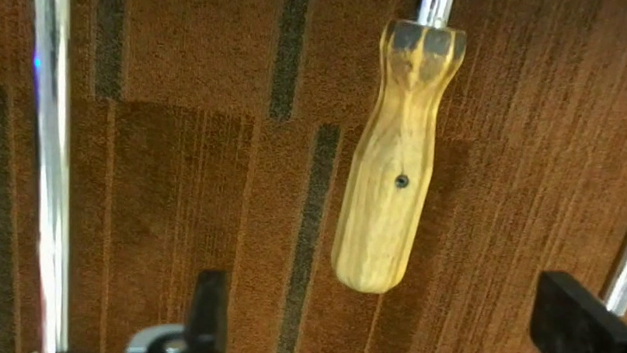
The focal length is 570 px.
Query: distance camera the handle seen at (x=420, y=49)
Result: Along the camera's viewing axis, the handle seen at (x=420, y=49) is 221 mm out.
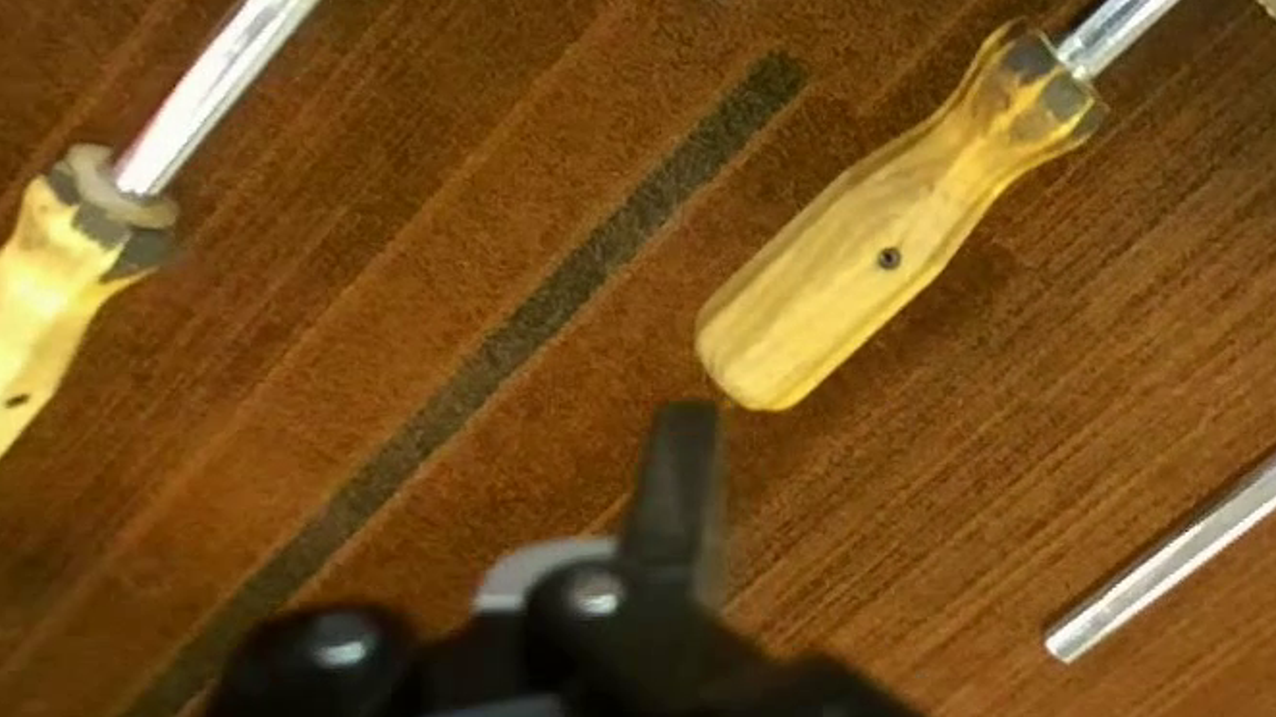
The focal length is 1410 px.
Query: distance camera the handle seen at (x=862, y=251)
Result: Along the camera's viewing axis, the handle seen at (x=862, y=251) is 346 mm out.
